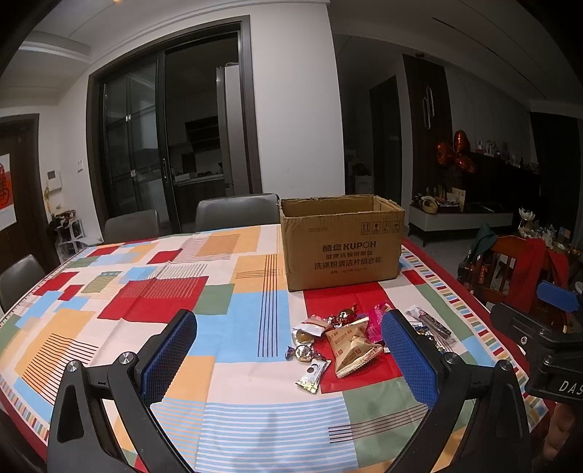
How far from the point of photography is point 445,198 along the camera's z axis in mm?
2231

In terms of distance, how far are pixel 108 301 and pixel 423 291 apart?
0.724m

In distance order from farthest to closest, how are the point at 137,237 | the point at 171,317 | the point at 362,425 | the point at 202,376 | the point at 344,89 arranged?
1. the point at 344,89
2. the point at 137,237
3. the point at 171,317
4. the point at 202,376
5. the point at 362,425

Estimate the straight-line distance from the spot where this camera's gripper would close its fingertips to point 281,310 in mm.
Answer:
265

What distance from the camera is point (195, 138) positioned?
3221 millimetres

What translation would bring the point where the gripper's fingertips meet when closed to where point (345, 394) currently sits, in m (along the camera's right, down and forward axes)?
(0.068, 0.141, 0.090)

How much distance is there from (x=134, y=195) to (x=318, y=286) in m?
1.884

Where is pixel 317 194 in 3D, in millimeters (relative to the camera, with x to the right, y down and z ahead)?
(206, -381, 1572)

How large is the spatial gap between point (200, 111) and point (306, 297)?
12.486ft

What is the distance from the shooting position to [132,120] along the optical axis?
1.310 meters

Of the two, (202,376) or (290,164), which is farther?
(290,164)

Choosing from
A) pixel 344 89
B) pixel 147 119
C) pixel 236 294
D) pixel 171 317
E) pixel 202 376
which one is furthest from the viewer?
pixel 344 89

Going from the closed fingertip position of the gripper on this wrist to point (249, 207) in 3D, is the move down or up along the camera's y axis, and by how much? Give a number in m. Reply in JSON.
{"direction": "up", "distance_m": 0.196}

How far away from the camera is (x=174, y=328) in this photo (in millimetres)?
87

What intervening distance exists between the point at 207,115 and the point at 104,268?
133.84 inches

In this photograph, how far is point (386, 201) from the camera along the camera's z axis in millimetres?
451

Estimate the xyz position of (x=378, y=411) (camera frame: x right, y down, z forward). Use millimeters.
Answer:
(102, 187, 189)

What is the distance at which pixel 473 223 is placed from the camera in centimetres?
210.2

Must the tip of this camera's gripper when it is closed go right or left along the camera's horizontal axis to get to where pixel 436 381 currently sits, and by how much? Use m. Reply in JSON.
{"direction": "right", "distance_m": 0.050}

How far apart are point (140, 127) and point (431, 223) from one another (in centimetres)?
296.0

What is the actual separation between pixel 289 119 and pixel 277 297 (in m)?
1.339

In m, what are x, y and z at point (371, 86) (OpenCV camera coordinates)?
(1.321, -2.590, 2.738)

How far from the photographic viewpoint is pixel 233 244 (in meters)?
0.697

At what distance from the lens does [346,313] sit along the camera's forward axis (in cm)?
33.6

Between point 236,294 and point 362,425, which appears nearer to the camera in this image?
point 362,425

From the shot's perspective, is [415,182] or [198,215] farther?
[415,182]

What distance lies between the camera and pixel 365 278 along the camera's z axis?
1.415 ft
